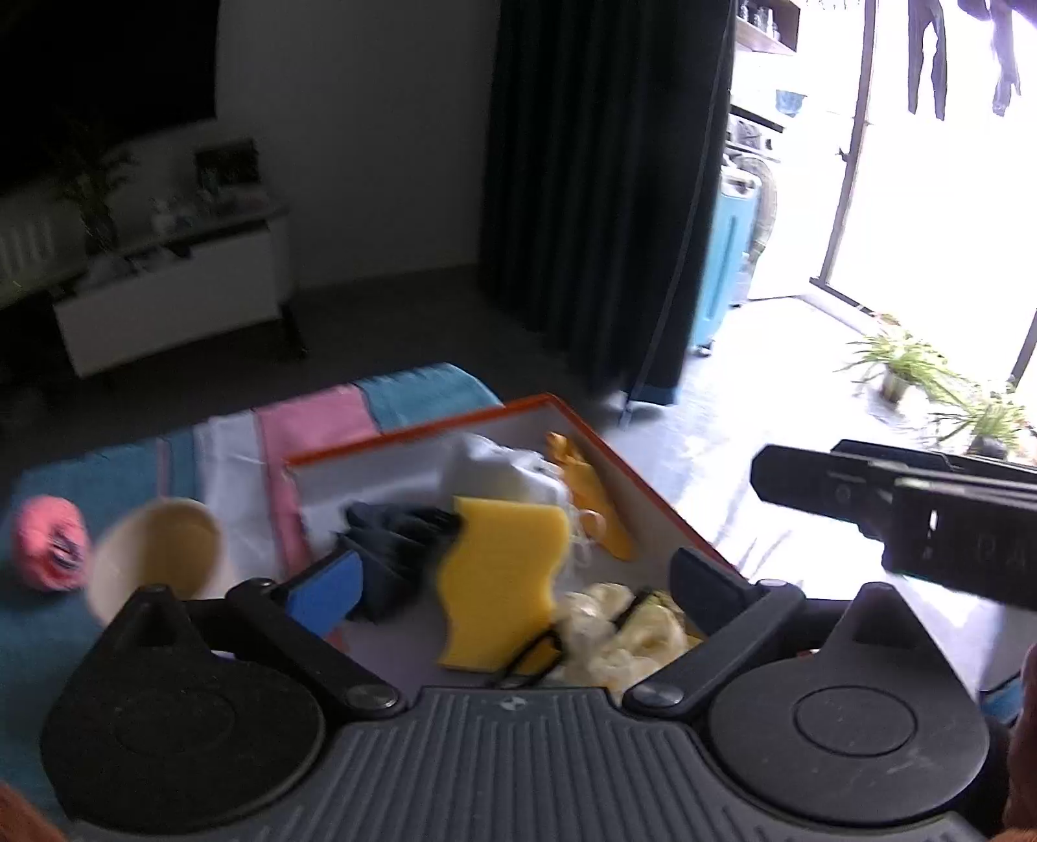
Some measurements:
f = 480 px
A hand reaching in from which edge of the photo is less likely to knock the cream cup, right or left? right
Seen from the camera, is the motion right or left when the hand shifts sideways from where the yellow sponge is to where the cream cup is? left
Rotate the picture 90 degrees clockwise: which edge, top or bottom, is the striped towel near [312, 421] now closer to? top
